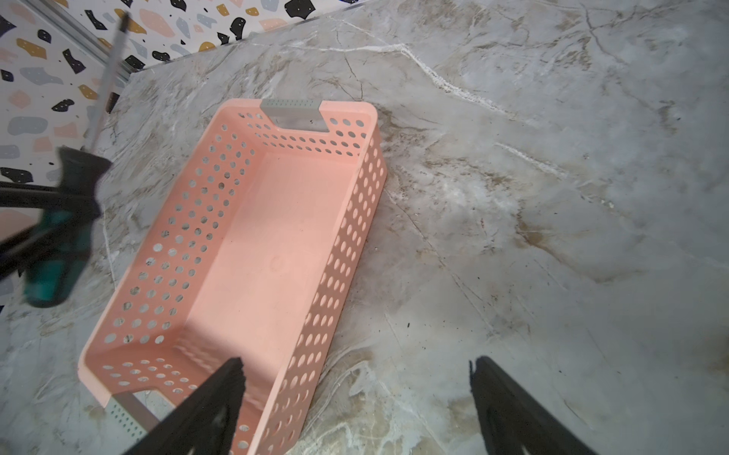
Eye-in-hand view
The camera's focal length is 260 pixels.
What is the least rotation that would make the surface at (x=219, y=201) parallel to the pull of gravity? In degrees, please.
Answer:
4
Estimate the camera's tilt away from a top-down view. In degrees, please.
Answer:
28
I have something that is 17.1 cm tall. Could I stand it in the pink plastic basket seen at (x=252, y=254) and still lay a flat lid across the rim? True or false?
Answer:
false
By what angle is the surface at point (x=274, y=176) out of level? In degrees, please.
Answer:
1
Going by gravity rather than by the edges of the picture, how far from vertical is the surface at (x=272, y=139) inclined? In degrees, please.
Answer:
4
